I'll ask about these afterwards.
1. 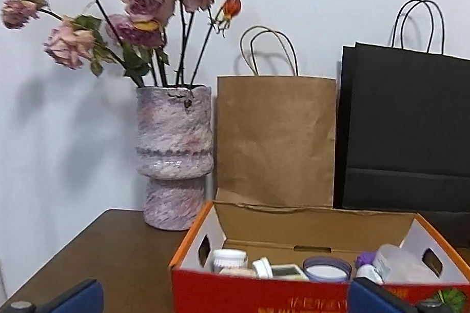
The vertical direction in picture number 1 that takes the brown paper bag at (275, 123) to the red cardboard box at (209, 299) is down.
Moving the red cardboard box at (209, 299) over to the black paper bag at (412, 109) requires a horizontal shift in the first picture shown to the right.
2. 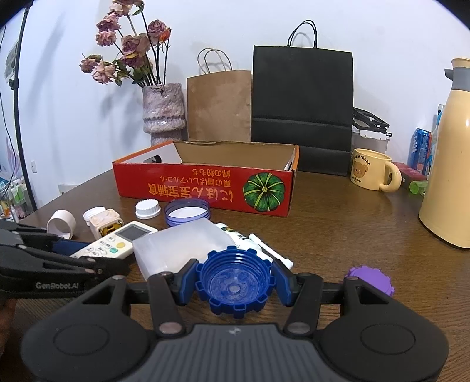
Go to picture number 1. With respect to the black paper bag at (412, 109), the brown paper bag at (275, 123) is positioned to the left in the frame.
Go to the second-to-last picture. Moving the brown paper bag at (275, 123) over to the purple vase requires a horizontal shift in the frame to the left.
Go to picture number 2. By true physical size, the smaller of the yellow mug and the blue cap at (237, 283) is the blue cap.
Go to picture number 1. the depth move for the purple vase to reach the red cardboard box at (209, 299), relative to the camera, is closer
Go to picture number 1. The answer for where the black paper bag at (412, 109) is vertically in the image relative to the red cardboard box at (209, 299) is up.
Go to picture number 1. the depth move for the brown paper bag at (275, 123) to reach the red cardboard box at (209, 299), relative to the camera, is closer
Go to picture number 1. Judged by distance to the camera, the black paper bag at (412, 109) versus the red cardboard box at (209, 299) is farther.
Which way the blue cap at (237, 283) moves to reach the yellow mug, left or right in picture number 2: right.
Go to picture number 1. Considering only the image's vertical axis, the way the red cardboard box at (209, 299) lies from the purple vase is down.
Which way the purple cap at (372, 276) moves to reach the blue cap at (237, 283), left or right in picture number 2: left.
